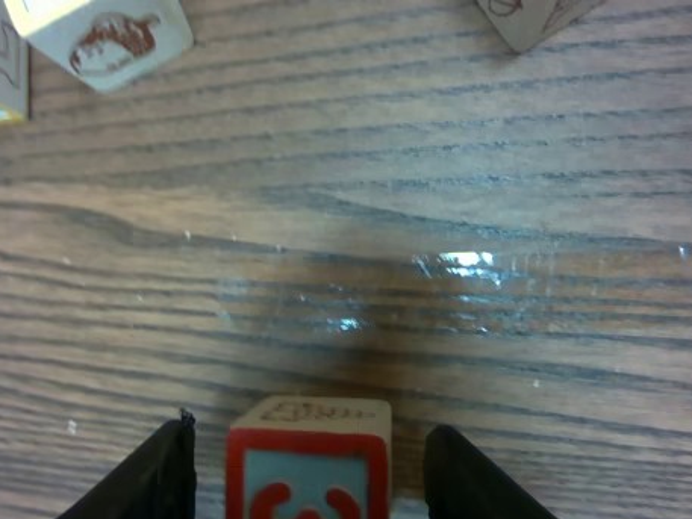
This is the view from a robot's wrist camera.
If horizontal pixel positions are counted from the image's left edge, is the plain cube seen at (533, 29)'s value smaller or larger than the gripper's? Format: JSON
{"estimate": "larger"}

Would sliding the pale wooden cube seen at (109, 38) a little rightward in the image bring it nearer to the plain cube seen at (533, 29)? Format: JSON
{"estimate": "yes"}

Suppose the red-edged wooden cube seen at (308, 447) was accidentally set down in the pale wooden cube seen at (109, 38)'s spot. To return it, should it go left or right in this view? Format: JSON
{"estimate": "right"}

